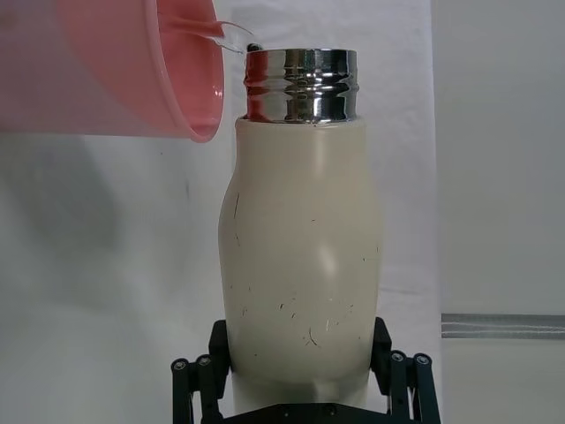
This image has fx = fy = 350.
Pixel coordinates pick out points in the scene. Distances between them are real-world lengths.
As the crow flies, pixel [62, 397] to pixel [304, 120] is 16.3 centimetres.
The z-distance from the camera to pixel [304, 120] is 11.1 centimetres.
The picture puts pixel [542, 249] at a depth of 68.9 centimetres.
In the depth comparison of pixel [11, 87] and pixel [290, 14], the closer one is pixel [11, 87].
